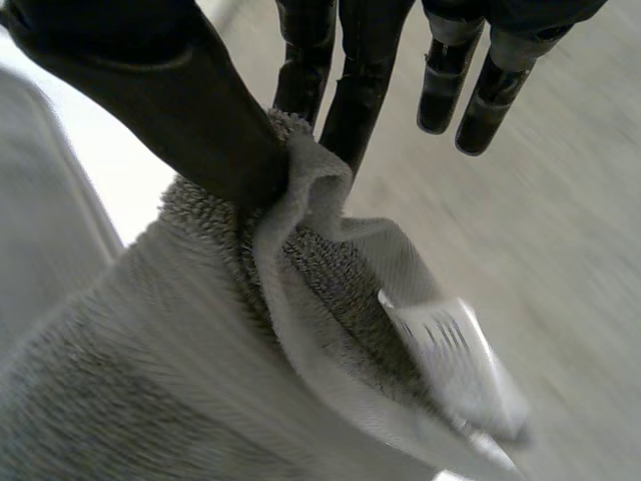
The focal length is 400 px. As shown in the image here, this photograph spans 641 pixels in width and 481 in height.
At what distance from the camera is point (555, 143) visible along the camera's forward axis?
53.7 centimetres

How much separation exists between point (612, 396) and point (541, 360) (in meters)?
0.08

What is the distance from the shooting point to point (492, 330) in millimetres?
574

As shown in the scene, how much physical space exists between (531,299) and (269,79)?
646 mm

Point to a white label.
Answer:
(446,346)

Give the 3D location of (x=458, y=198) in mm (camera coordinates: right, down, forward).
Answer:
(217, -59, 607)

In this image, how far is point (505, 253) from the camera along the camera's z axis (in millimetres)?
568

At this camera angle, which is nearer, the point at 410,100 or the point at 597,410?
the point at 597,410

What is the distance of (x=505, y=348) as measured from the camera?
0.56 metres

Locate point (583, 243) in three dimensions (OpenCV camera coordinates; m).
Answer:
(0.350, 0.008, 0.514)

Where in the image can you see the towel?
(200, 350)

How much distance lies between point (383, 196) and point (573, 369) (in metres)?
0.37

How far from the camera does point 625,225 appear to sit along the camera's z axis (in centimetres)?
49.1

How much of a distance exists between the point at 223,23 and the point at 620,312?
953 millimetres

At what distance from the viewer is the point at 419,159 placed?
0.65 metres

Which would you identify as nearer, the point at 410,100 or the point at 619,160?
the point at 619,160

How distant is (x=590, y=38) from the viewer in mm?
518

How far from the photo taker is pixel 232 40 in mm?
905
